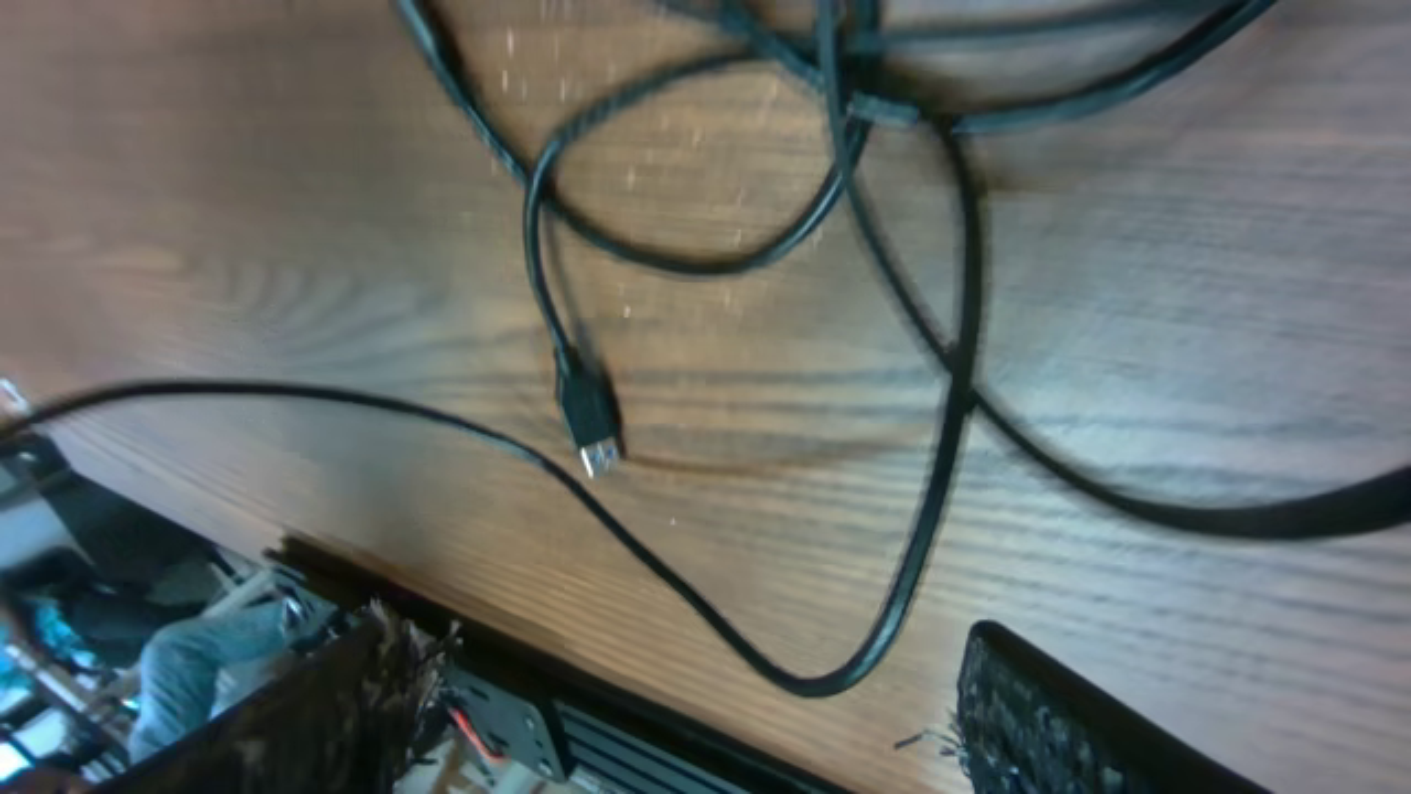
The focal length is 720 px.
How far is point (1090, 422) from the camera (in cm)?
16.4
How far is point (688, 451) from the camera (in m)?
0.237
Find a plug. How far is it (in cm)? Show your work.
Pixel: (585, 389)
Edge pixels: (564, 420), (617, 402)
Span in pixels = sqrt((617 - 564)^2 + (420 - 402)^2) = 56 px
Actual span: about 1.9 cm
Depth = focal length * actual span / span in pixels = 720 * 1.9 / 56 = 24.4 cm
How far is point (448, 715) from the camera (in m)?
0.415
